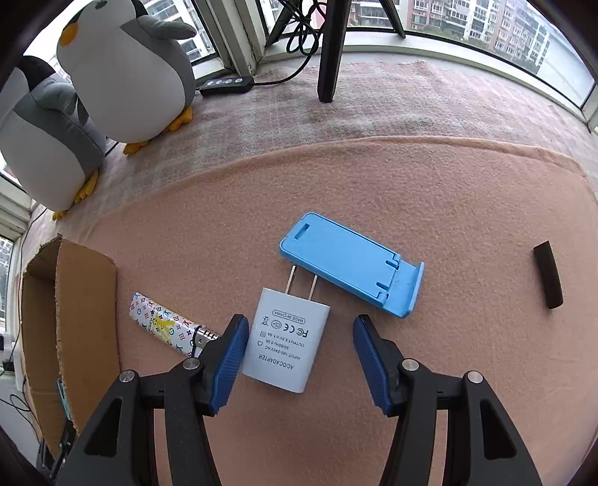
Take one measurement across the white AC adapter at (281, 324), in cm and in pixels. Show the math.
True span ≈ 3.5 cm
Endpoints: (254, 316), (321, 337)
Apparent span = sqrt((321 - 254)^2 + (337 - 316)^2) = 70 px
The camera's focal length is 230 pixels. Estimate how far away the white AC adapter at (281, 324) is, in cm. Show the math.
Depth = focal length * true span / apparent span = 230 * 3.5 / 70 = 11.5 cm
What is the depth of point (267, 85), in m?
0.196
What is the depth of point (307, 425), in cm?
11.1
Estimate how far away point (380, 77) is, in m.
0.180
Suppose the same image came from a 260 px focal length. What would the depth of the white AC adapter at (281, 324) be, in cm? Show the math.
Depth = focal length * true span / apparent span = 260 * 3.5 / 70 = 13.0 cm
